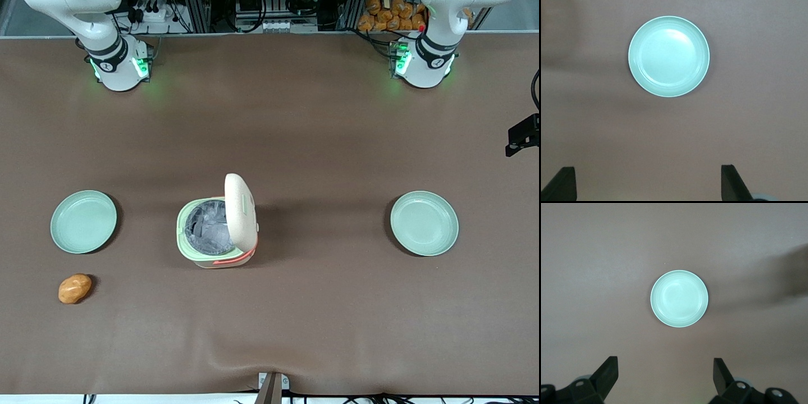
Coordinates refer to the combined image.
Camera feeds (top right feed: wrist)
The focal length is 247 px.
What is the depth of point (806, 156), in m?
0.666
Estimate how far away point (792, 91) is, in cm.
63.3
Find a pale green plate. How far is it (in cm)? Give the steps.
Pixel: (669, 56)
Endpoints: (628, 56), (710, 56)
Size in pixels = 710 - 628 = 82 px
Real size ~ 19.9 cm
Depth = focal length * real size / size in pixels = 247 * 19.9 / 82 = 59.9 cm
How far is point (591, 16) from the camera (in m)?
0.609
